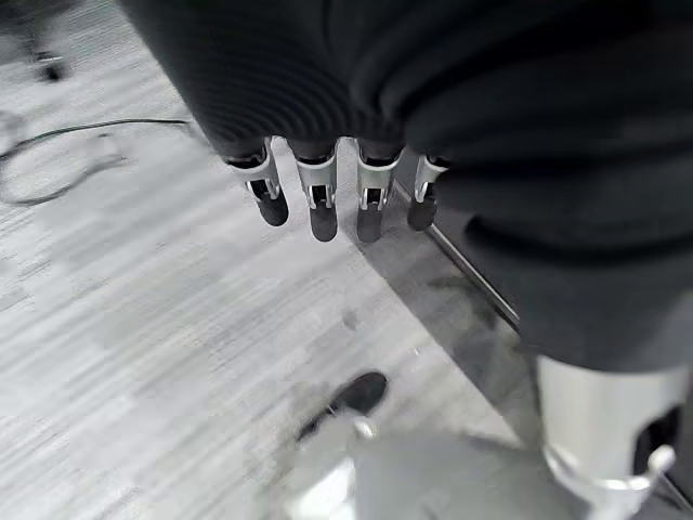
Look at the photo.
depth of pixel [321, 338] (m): 0.629
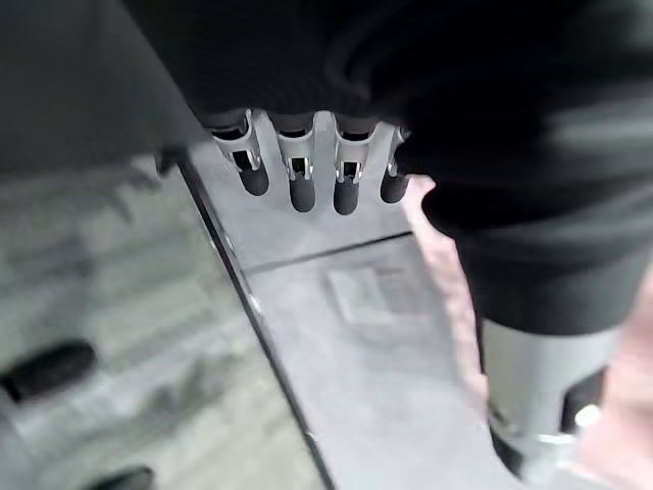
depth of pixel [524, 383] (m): 0.071
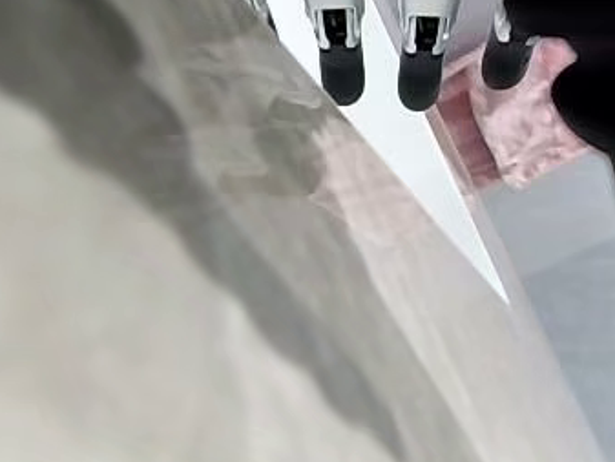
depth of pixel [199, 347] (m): 0.091
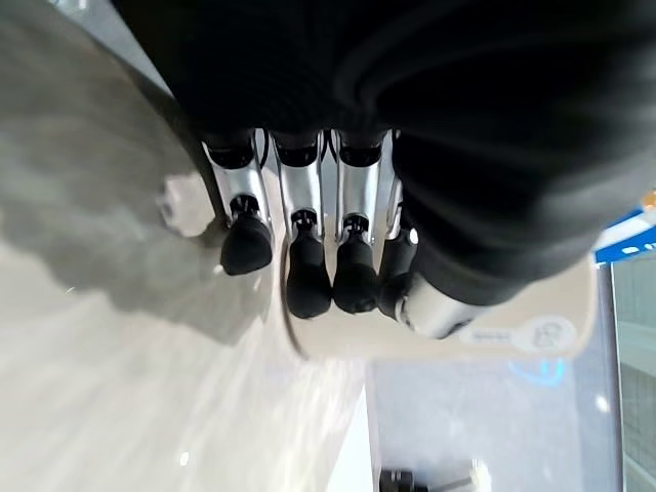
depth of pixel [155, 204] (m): 0.097
